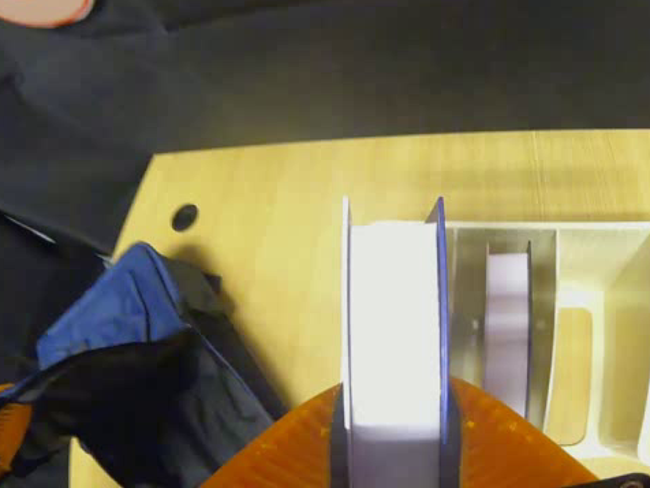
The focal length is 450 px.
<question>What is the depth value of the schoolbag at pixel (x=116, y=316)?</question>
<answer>I'd say 20.3 in.</answer>
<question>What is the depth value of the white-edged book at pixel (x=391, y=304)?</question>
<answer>I'd say 5.7 in.</answer>
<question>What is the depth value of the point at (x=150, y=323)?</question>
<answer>I'd say 19.6 in.</answer>
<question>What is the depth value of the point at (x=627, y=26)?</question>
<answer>I'd say 10.8 in.</answer>
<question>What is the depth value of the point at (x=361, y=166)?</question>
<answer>I'd say 24.1 in.</answer>
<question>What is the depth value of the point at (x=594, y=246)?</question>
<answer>I'd say 12.6 in.</answer>
